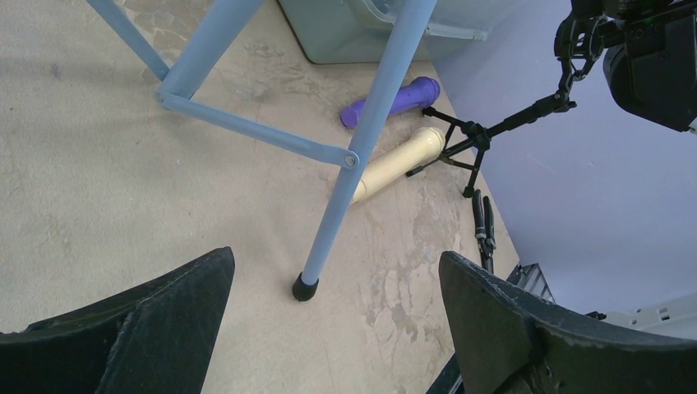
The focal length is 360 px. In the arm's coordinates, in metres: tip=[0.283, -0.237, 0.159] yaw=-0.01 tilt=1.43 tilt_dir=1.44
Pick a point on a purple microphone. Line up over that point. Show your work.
Purple microphone: at (417, 94)
Where the gripper would land: (196, 315)
Error right in the picture ≈ 0.231 m
Error up in the picture ≈ 0.350 m
Picture right, in the arm's axes = (cos(yaw), sin(yaw)) = (cos(-0.01), sin(-0.01)) = (1.000, -0.010)
Picture up, in the arm's axes = (-sin(yaw), cos(yaw)) = (0.010, 1.000)
Move = error right · picture right + error up · picture up = 0.231 · (1.000, -0.010) + 0.350 · (0.010, 1.000) = (0.235, 0.348) m
Goal = tip + move = (0.283, -0.237) + (0.235, 0.348) = (0.518, 0.111) m
Distance to move = √(0.235² + 0.348²) = 0.420 m
Already lined up (within 0.02 m)? 0.420 ≥ 0.02, so no
